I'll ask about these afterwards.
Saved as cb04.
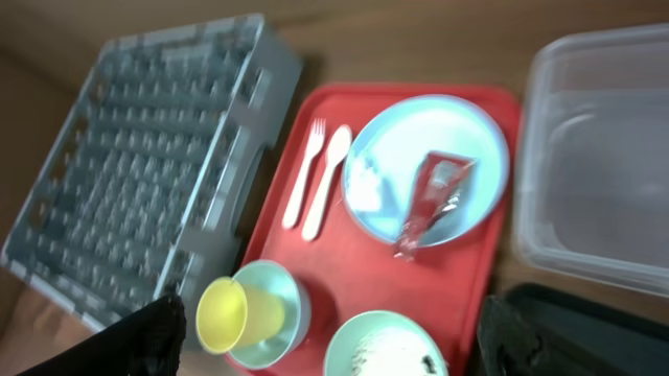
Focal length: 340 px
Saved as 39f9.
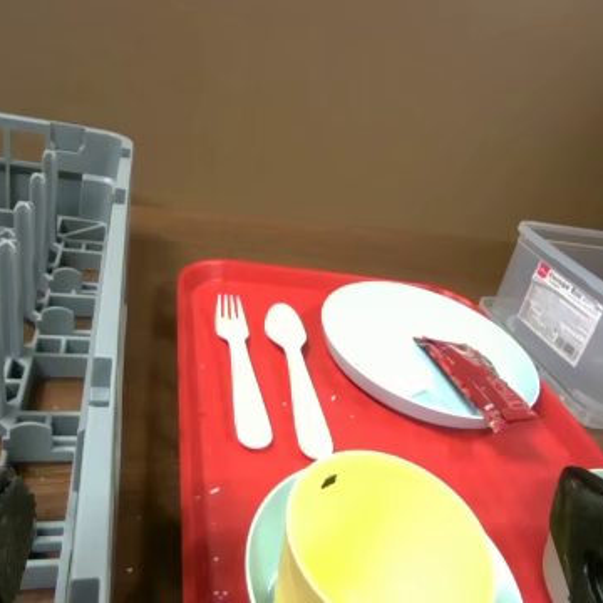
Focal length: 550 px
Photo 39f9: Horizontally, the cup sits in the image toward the right.
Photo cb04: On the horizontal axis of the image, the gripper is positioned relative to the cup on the right.
